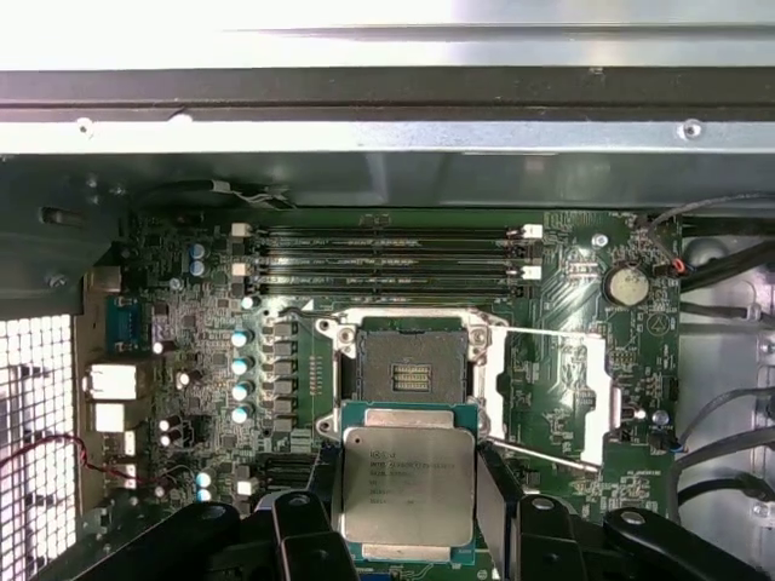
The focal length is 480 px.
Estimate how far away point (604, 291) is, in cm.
25.6
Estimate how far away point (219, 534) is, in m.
0.094
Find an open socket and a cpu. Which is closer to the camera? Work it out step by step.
Open socket: pixel (411, 369), depth: about 25.9 cm
Cpu: pixel (406, 485), depth: about 15.2 cm
Compare the depths: 15.2 < 25.9
Closer: cpu
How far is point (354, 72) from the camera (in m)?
0.107
